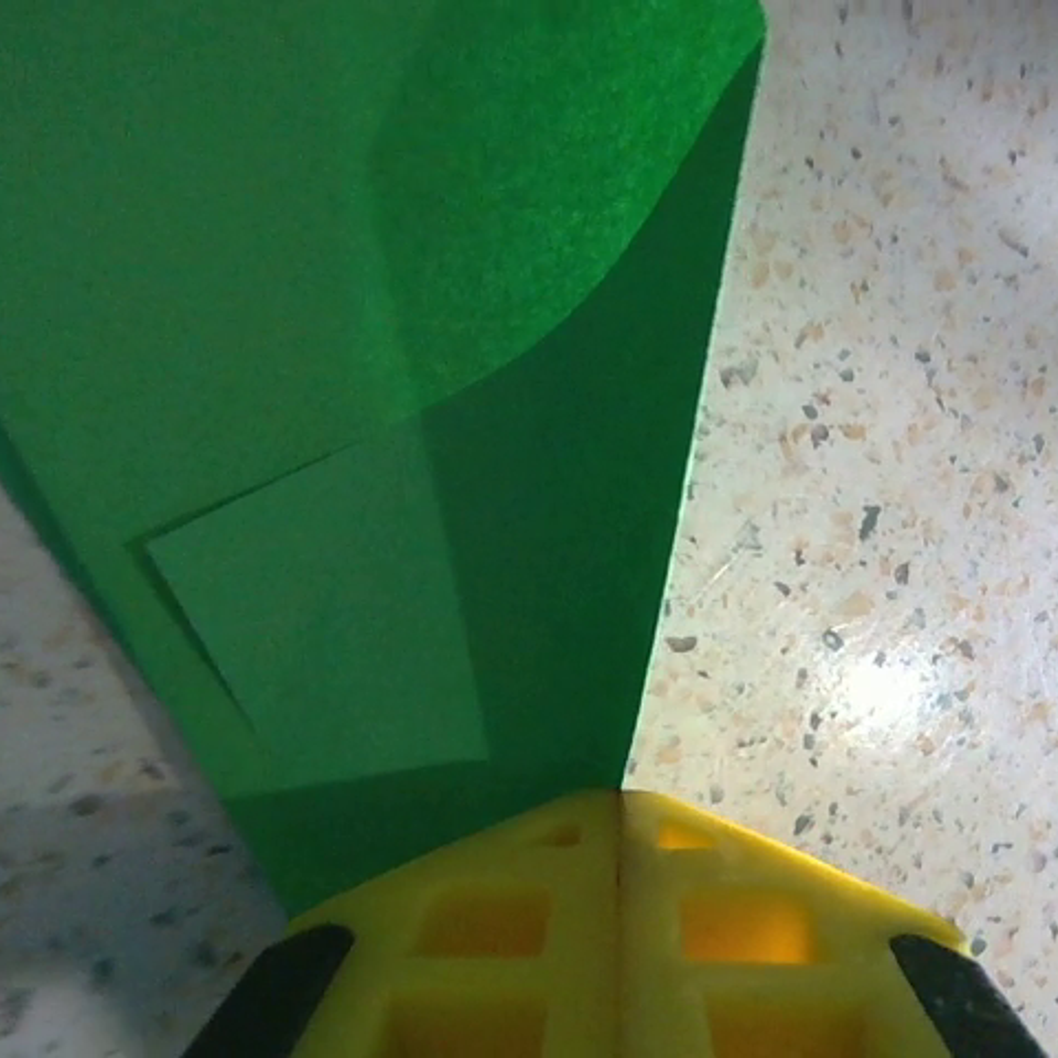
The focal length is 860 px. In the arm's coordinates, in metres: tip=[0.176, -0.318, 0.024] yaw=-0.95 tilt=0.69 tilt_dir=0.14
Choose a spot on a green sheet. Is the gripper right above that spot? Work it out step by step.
Green sheet: pixel (309, 307)
Going straight down, the gripper lands at: (578, 818)
Gap right in the image ≈ -0.033 m
Gap up in the image ≈ 0.058 m
Image right, in the arm's axes = (cos(yaw), sin(yaw)) = (cos(-0.95), sin(-0.95)) = (0.582, -0.813)
Image up, in the arm's axes = (-sin(yaw), cos(yaw)) = (0.813, 0.582)
Move = gap right · image right + gap up · image up = -0.033 · (0.582, -0.813) + 0.058 · (0.813, 0.582) = (0.028, 0.061) m
Goal = tip + move = (0.176, -0.318) + (0.028, 0.061) = (0.204, -0.257) m
Length of the move = √(0.028² + 0.061²) = 0.067 m
Lined up (within 0.02 m)? 0.067 ≥ 0.02, so no
